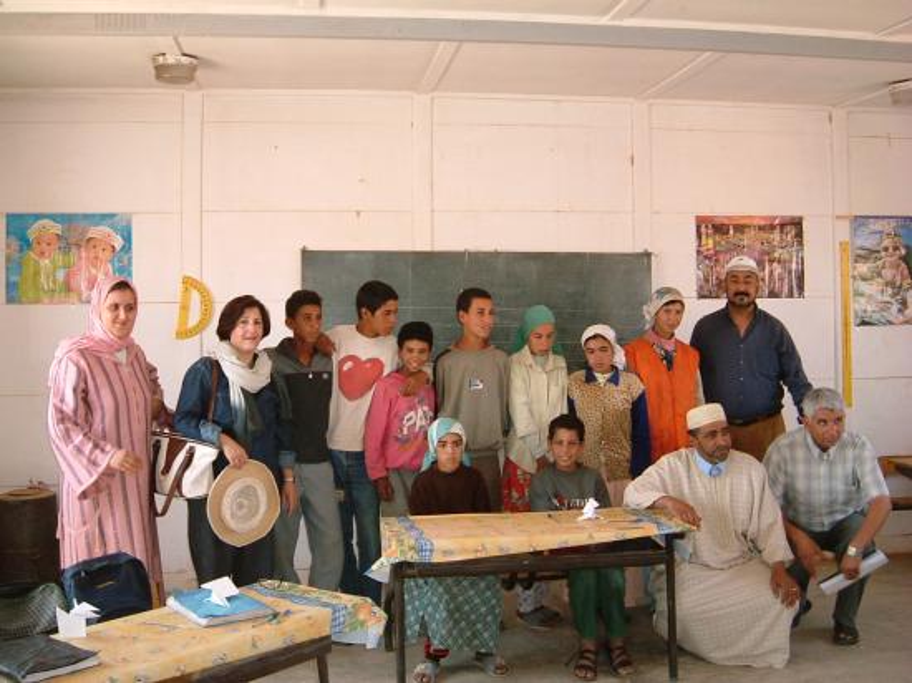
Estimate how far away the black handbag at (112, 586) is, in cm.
329.1
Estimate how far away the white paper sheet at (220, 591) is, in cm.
283.3
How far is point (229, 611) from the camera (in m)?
2.742
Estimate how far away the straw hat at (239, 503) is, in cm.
373.4
